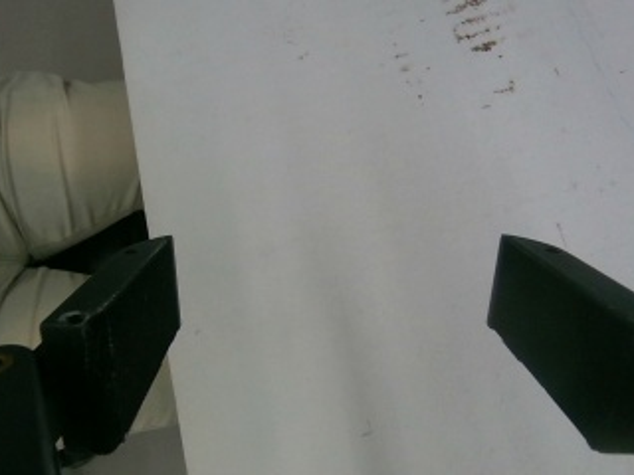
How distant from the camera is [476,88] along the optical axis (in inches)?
10.94

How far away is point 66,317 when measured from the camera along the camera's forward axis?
65 millimetres

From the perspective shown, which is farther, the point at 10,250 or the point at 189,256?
the point at 10,250

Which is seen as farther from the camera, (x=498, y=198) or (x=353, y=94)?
(x=353, y=94)

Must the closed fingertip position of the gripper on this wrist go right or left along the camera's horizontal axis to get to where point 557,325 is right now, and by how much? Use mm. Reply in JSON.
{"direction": "right", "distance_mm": 42}

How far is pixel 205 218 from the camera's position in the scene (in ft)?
0.851

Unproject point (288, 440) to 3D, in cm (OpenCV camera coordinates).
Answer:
(-1.5, 10.7, 22.6)

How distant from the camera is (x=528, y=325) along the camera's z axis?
92 millimetres

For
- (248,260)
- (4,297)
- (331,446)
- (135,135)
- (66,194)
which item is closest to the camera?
(331,446)

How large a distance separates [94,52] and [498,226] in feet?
3.925

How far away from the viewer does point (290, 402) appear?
0.758 ft

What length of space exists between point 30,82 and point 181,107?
0.289m

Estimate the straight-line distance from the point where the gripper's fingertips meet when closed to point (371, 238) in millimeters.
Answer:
144

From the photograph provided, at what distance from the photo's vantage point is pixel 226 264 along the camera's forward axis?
0.826 ft

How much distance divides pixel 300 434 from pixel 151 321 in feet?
0.556

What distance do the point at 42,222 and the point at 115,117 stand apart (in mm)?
133

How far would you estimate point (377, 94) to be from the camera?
279 mm

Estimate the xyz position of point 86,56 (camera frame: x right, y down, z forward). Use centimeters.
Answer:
(-60.9, -47.9, 109.9)

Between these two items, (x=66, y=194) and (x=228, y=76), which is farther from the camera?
(x=66, y=194)

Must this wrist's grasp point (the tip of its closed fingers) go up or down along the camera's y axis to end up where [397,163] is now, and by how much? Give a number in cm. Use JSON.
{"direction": "up", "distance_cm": 5.2}

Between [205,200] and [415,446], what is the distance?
0.181 meters

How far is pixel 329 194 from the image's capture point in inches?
10.29

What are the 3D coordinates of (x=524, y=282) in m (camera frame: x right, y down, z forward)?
(0.043, 0.009, 0.092)

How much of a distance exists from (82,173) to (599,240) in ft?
1.467

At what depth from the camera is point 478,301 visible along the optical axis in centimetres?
24.3

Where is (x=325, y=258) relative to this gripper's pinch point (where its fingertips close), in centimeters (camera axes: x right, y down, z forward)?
(0.2, 0.6, 13.9)

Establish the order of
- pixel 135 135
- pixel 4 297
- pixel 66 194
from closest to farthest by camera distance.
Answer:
1. pixel 135 135
2. pixel 4 297
3. pixel 66 194
